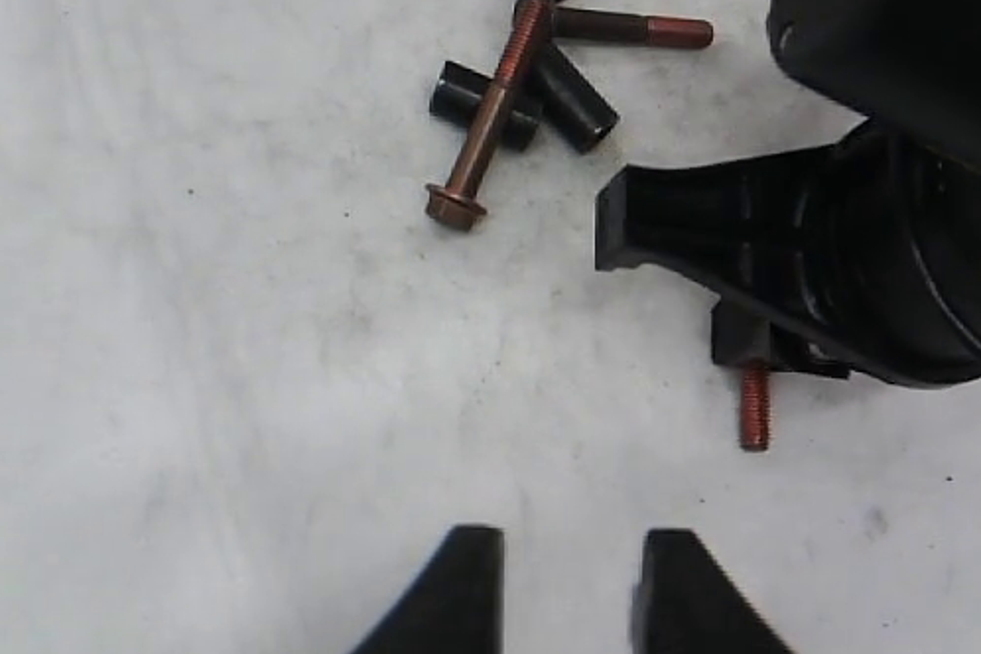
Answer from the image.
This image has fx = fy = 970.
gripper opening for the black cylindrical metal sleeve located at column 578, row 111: 0.017 m
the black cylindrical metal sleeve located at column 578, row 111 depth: 0.313 m
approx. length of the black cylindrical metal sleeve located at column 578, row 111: 0.031 m
